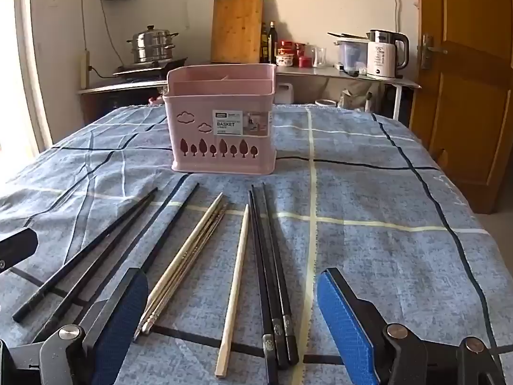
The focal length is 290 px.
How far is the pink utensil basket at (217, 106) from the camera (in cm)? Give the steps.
Real size ≈ 13.9 cm
Edges: (167, 118), (271, 119)
Apparent size = sqrt((271 - 167)^2 + (119 - 118)^2) = 104 px
Depth = focal length * real size / apparent size = 290 * 13.9 / 104 = 38.8 cm
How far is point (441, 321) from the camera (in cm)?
16.6
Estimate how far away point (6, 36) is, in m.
1.052
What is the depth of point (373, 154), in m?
0.431
